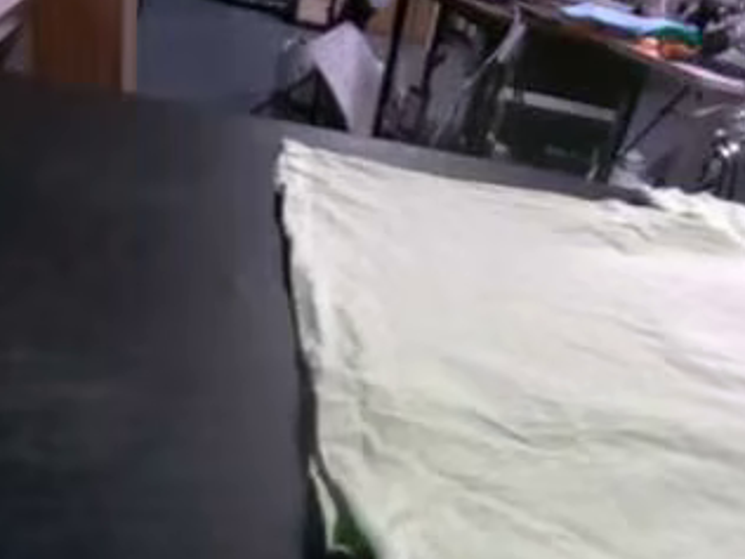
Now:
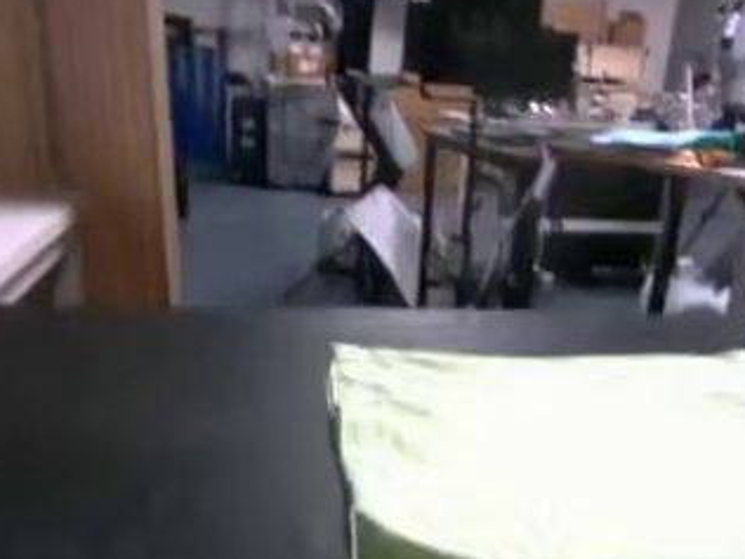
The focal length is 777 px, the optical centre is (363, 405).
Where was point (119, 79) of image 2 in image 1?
out of view
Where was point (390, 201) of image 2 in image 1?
[355, 40]
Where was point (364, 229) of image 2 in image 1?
[324, 66]
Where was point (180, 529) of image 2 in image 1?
[134, 263]
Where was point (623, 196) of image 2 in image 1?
[587, 79]
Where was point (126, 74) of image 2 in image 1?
out of view
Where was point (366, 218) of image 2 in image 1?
[328, 54]
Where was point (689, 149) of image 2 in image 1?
[653, 37]
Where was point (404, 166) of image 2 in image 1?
[375, 3]
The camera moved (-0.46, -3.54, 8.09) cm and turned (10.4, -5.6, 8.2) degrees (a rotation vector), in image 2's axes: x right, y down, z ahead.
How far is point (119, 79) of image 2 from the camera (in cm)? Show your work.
Match in image 1: out of view, so can't triangulate
Depth ≈ 97.9 cm
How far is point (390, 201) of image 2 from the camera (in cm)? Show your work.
Match in image 1: (355, 40)
Lens distortion: small
Without the rotation = (355, 40) rotated by (-10.4, 5.6, -8.2) degrees = (390, 199)
Shift in y = 199 - 201 = -2 px, too small to triangulate
Depth ≈ 344.1 cm
